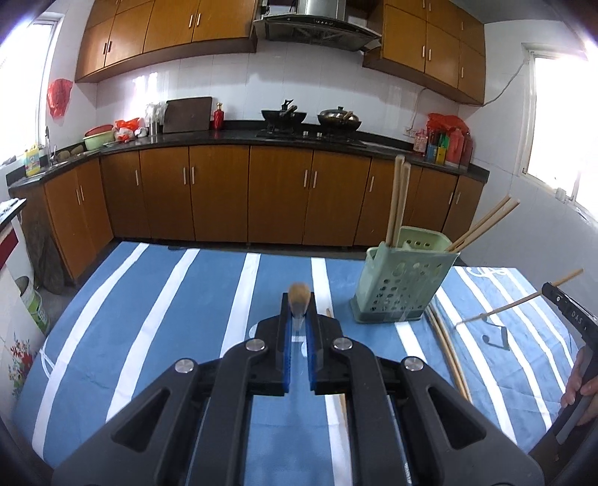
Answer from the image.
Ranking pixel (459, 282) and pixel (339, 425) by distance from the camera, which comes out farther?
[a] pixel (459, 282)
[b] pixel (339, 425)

a

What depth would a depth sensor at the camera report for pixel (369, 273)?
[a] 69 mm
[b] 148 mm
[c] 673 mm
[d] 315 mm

d

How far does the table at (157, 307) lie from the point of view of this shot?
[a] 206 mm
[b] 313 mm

b

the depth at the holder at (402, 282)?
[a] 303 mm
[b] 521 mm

a

